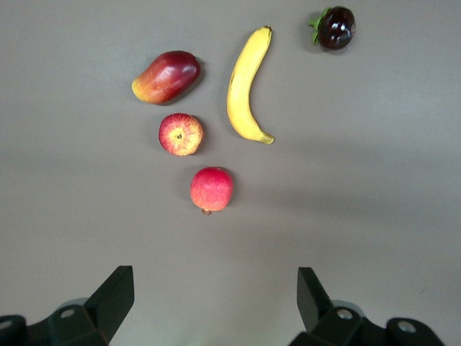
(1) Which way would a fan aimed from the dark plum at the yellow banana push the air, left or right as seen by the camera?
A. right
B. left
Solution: B
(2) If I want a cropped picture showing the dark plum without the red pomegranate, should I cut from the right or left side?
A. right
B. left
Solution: B
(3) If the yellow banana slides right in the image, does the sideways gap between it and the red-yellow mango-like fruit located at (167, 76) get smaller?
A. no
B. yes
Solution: A
